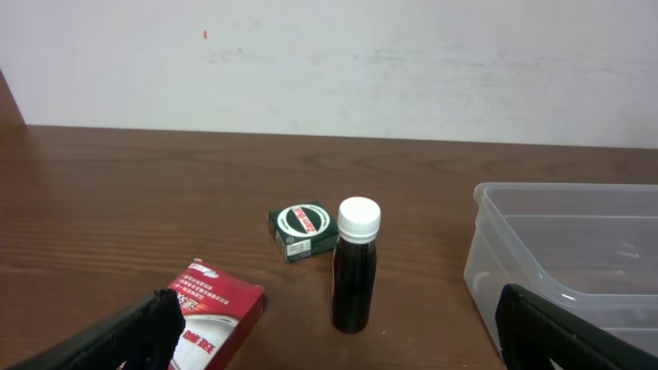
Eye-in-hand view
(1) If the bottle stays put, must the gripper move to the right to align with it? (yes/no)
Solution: yes
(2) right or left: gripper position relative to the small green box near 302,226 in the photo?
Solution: right
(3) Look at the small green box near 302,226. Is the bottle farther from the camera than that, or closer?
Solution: closer
